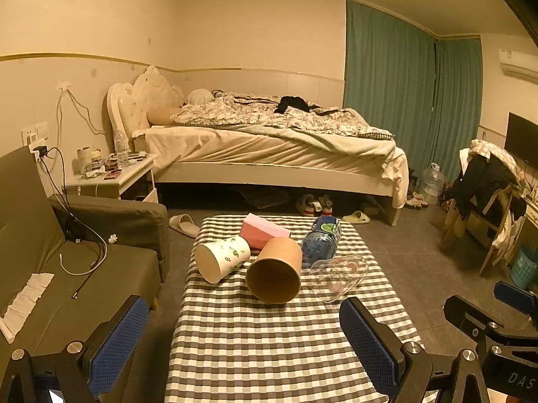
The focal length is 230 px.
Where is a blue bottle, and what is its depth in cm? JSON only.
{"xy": [320, 244], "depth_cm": 42.8}
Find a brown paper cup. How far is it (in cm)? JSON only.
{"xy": [273, 277], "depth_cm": 38.2}
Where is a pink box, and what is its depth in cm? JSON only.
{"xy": [259, 231], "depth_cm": 45.8}
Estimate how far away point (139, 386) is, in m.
0.639
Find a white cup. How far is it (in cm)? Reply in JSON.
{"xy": [216, 258], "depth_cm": 36.3}
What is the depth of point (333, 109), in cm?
189.7
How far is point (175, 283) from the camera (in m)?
1.076
